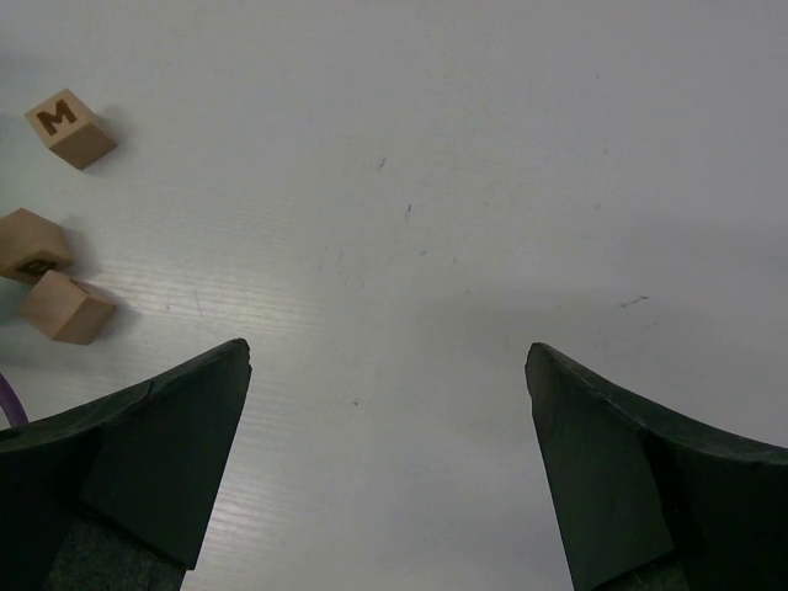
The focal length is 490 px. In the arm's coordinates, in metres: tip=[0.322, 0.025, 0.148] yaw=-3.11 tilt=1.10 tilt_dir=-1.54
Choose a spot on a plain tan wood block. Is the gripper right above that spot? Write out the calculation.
Plain tan wood block: at (33, 246)
Where the gripper would land: (400, 376)
Error right in the picture ≈ -0.206 m
Error up in the picture ≈ 0.070 m
Picture right, in the arm's axes = (cos(yaw), sin(yaw)) = (cos(-3.11), sin(-3.11)) = (-1.000, -0.032)
Picture up, in the arm's axes = (-sin(yaw), cos(yaw)) = (0.032, -1.000)
Move = error right × picture right + error up × picture up = -0.206 × (-1.000, -0.032) + 0.070 × (0.032, -1.000) = (0.208, -0.063) m
Goal = tip + move = (0.322, 0.025) + (0.208, -0.063) = (0.530, -0.038) m
Distance to move = √(0.208² + (-0.063)²) = 0.217 m
Lined up (within 0.02 m)? 0.217 ≥ 0.02, so no
